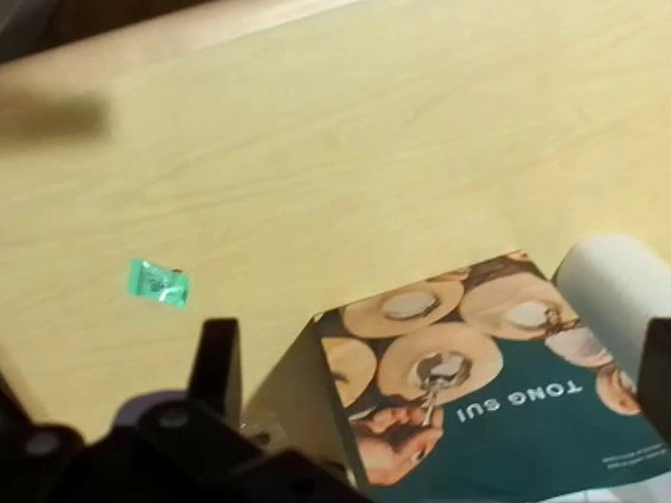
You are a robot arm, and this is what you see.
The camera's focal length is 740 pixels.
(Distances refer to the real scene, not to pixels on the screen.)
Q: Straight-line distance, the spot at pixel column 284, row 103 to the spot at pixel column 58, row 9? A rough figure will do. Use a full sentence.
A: Measured point to point, the spot at pixel column 284, row 103 and the spot at pixel column 58, row 9 are 82 cm apart.
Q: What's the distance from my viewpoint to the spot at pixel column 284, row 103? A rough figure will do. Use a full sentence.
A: The depth at the spot at pixel column 284, row 103 is 58 cm.
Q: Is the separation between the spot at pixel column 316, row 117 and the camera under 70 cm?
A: Yep
